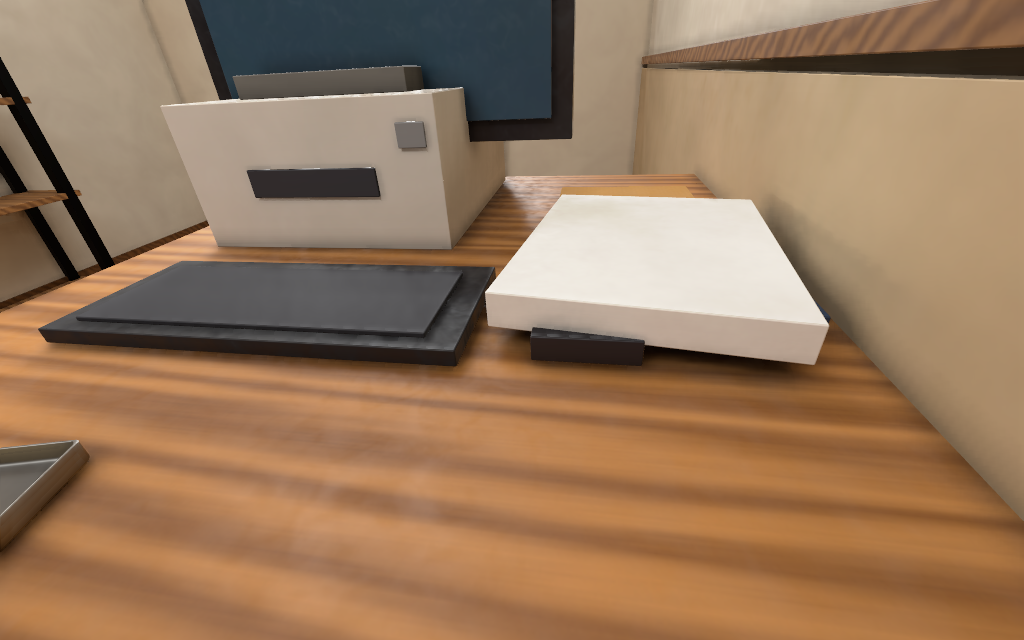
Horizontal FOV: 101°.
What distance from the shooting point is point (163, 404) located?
0.446m

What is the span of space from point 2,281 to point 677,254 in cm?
341.6

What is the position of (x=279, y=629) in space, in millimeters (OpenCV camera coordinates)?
(-140, 186, 257)

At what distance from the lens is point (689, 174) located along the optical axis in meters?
1.237

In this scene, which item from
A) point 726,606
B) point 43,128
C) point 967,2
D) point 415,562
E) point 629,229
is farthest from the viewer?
point 43,128

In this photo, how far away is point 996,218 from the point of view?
321 mm

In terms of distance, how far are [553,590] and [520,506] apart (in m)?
0.064

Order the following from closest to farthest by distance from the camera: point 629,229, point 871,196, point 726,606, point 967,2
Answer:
point 726,606 < point 967,2 < point 871,196 < point 629,229

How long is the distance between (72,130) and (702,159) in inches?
138.87

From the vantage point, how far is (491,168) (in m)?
1.095

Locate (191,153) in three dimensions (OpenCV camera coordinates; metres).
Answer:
(-0.587, -0.305, 0.784)

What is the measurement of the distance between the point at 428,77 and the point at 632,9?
2.349 m

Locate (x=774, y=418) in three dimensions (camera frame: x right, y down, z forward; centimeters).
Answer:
(23.7, 8.9, 38.7)

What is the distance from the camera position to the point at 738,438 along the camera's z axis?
0.369 m

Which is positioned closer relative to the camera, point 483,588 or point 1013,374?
point 483,588

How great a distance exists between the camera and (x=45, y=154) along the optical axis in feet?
7.137

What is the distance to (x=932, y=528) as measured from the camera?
291 mm

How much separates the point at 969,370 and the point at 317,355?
60.8 centimetres

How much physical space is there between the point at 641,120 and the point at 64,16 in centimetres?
345.4

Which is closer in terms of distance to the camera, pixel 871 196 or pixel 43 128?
pixel 871 196

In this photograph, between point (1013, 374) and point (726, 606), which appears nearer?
point (726, 606)

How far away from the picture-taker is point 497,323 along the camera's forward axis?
19.28 inches

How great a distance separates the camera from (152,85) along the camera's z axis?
9.931 ft
